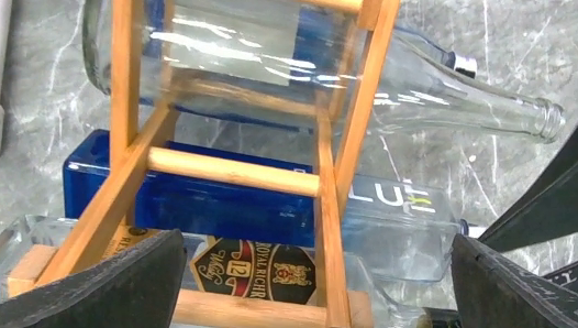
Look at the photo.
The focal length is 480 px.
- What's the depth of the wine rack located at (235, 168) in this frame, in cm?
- The distance from the camera to the wine rack located at (235, 168) is 26.7 cm.
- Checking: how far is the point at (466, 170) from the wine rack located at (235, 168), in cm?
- A string stretched from the point at (466, 170) to the wine rack located at (235, 168) would measure 28.6 cm.
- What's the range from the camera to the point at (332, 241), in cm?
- The z-distance from the camera to the point at (332, 241) is 21.9 cm.
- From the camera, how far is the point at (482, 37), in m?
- The point at (482, 37) lies at roughly 0.512 m from the camera.
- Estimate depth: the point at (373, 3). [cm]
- The point at (373, 3) appears at a camera distance of 22.3 cm.
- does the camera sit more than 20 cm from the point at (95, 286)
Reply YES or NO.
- NO.
